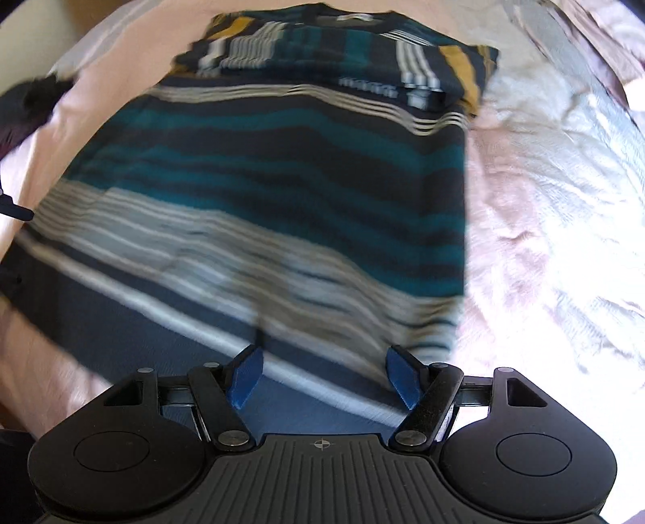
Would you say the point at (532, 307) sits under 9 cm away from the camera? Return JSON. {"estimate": false}
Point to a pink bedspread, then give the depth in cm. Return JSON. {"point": [544, 226], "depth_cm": 22.1}
